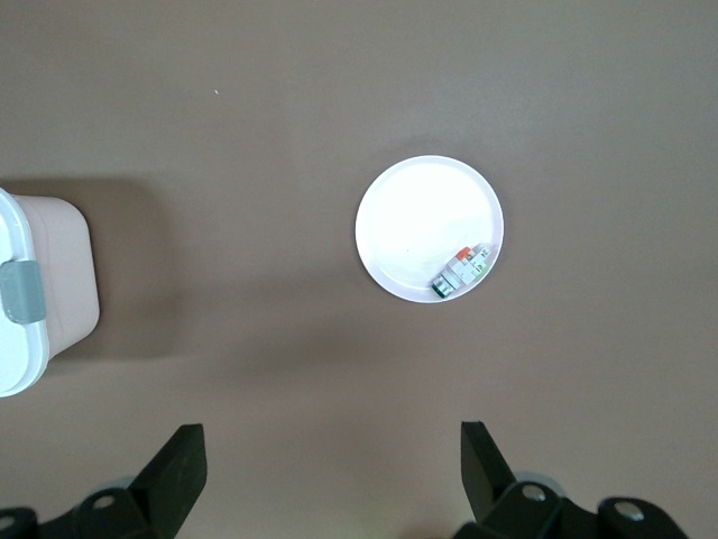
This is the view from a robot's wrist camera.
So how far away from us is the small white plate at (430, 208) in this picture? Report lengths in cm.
55
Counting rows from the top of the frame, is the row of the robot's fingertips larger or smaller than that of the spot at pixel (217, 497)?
smaller
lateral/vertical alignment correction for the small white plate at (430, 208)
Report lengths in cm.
right 10; up 9
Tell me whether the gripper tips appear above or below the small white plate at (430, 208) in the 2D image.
below
